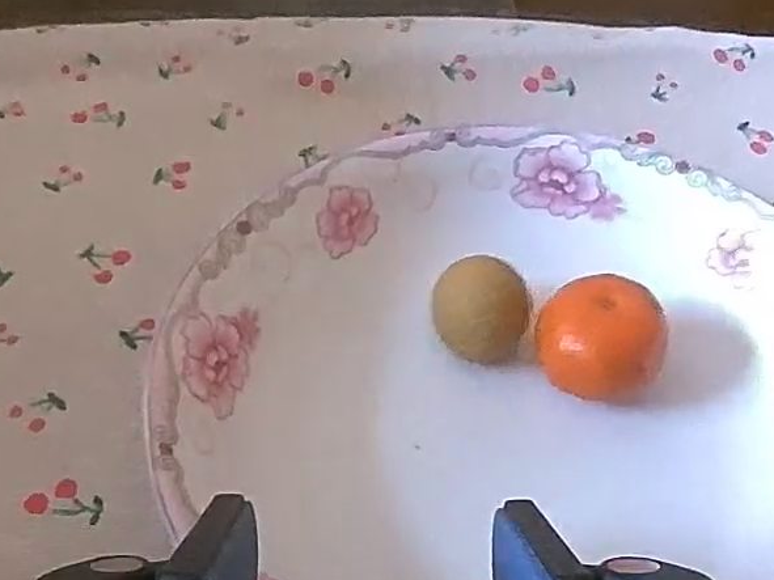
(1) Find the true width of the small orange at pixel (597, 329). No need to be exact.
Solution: 32 millimetres
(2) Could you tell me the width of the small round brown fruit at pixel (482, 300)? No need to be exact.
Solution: 25 millimetres
